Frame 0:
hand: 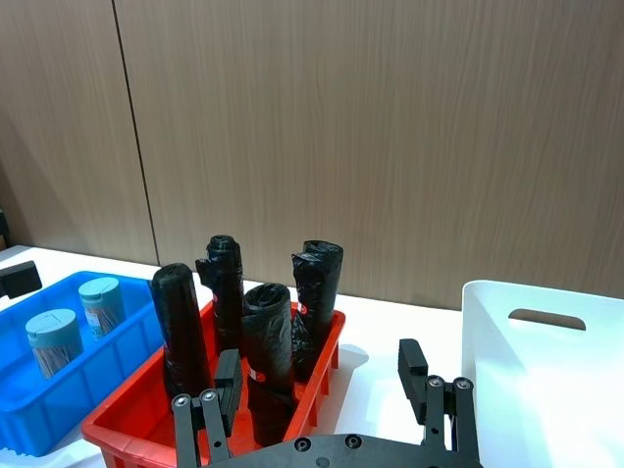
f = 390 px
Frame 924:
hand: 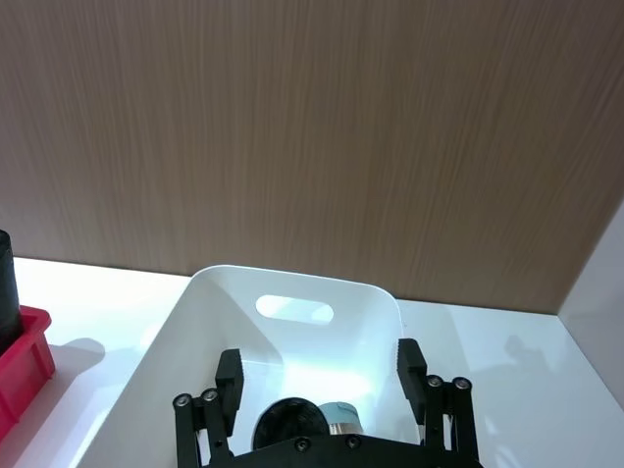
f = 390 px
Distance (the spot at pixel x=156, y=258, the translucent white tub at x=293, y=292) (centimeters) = 24.9
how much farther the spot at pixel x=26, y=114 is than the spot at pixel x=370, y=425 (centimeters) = 6.8
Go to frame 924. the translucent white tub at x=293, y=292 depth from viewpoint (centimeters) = 38.3
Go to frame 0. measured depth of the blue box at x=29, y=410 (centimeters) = 34.6
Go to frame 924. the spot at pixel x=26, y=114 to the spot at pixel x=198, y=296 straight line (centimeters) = 29.9
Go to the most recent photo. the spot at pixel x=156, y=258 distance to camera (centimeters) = 53.3
